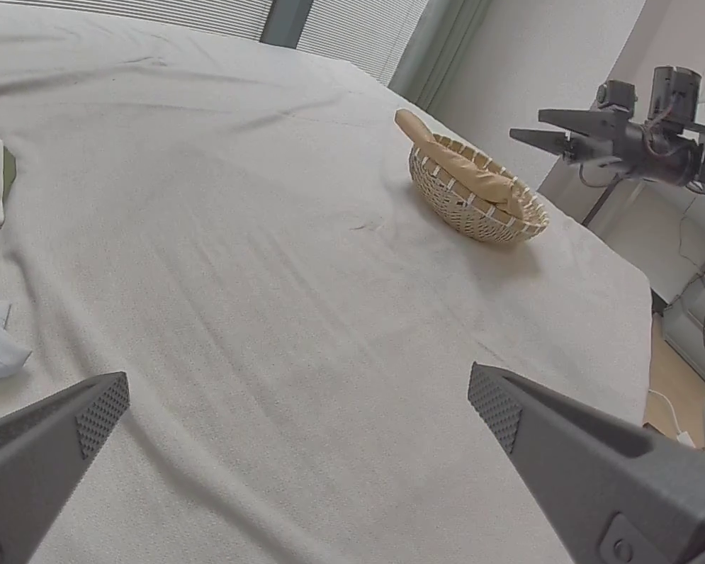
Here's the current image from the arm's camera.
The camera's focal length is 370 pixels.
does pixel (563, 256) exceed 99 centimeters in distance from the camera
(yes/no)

no

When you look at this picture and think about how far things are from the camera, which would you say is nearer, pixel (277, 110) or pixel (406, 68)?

pixel (277, 110)

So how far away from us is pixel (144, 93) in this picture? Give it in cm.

45.6

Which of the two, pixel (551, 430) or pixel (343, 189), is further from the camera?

pixel (343, 189)

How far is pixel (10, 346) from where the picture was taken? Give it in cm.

16.6

